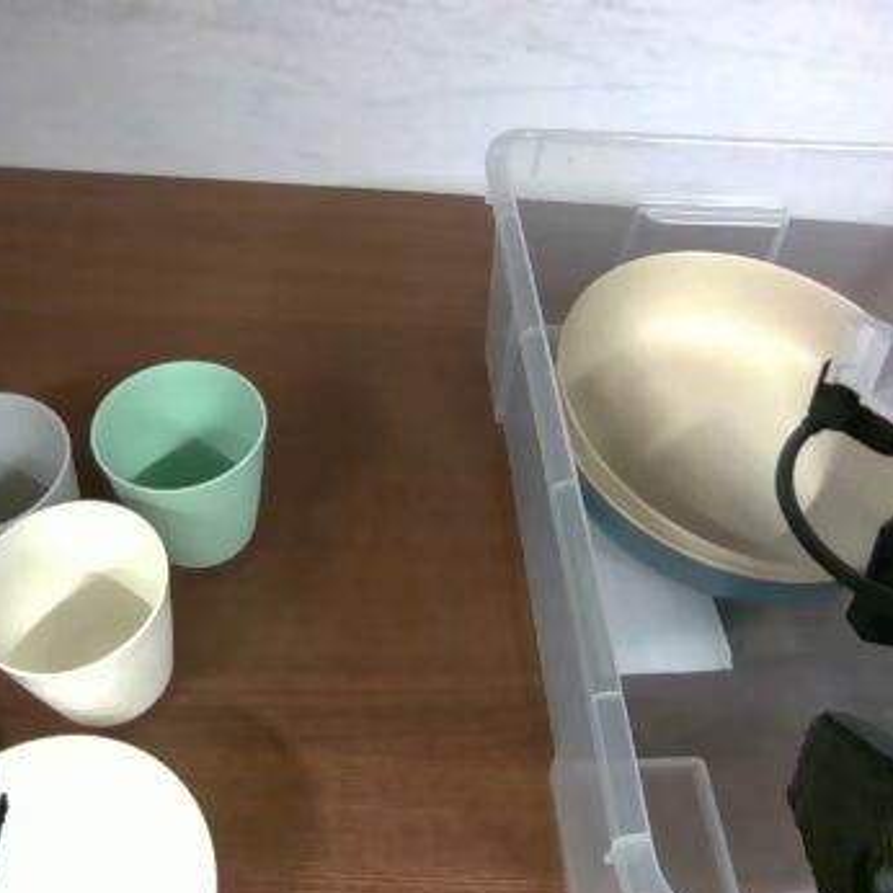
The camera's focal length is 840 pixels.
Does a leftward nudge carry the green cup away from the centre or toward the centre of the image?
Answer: Away from the centre
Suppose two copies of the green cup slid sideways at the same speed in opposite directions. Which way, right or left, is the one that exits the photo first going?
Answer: Left
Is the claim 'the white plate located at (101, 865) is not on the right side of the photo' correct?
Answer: Yes
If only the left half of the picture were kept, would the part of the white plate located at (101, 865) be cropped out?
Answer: No
